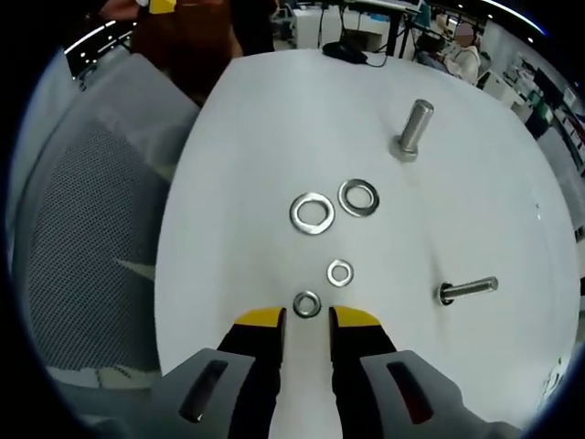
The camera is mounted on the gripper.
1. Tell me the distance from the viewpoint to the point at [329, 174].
17.0cm
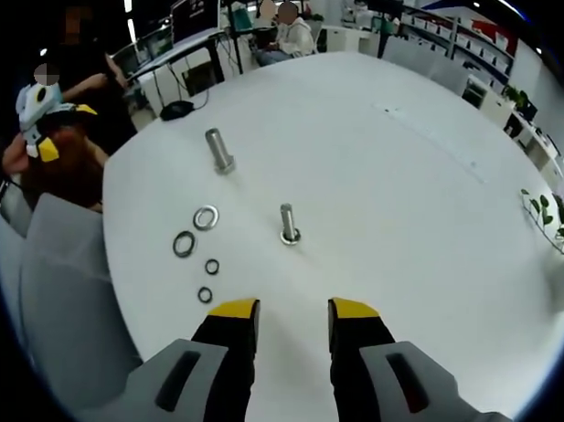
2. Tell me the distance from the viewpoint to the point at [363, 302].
16.1cm
